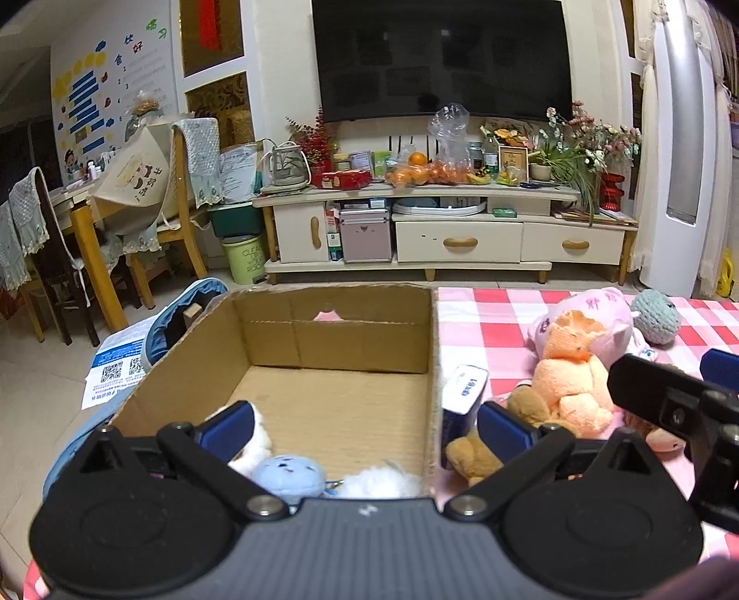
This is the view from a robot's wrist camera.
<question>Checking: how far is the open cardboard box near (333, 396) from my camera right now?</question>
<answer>Roughly 31.2 centimeters</answer>
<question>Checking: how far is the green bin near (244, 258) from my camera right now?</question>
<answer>Roughly 144.4 centimeters</answer>
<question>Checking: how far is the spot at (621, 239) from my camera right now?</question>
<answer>Roughly 112.0 centimeters</answer>
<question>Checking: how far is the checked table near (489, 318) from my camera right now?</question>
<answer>Roughly 40.3 centimeters</answer>
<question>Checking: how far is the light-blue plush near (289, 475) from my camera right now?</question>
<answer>Roughly 17.1 centimeters</answer>
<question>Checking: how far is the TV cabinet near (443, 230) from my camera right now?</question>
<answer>Roughly 122.4 centimeters</answer>
